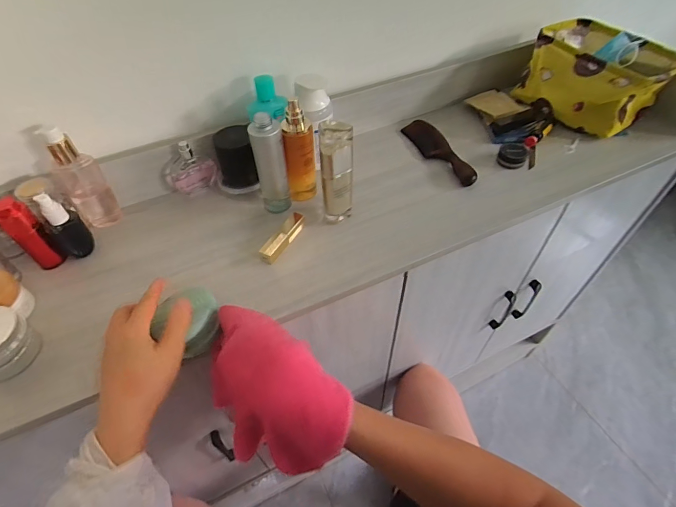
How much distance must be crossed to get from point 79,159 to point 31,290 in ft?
0.59

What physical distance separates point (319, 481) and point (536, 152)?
39.17 inches

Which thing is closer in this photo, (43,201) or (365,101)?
(43,201)

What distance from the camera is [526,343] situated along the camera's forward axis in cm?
124.2

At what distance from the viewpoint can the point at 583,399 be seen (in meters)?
1.19

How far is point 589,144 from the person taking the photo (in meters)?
0.65

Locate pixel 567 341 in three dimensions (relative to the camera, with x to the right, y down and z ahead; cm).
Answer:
(77.5, 29.5, 130.7)

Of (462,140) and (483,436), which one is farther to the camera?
(483,436)

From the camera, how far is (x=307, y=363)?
0.36 m

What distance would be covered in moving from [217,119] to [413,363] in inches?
22.90

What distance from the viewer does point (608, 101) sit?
0.61 m

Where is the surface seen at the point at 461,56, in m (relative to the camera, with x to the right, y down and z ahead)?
(0.237, -0.382, 0.711)

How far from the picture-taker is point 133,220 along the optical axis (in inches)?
21.17

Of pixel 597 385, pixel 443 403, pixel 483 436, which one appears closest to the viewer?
pixel 443 403

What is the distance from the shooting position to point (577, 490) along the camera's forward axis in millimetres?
1085

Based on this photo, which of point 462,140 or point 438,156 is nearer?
point 438,156

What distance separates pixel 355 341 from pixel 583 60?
589 mm

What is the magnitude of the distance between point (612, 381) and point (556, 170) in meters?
1.03

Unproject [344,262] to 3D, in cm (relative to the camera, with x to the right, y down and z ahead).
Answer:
(0.8, 1.1, 48.7)

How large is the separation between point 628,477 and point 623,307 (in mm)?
576

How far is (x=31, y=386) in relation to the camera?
39.4 cm

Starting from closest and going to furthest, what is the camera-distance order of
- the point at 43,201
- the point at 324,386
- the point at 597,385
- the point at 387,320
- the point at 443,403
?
1. the point at 324,386
2. the point at 43,201
3. the point at 387,320
4. the point at 443,403
5. the point at 597,385

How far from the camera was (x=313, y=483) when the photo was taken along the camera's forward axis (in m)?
1.05
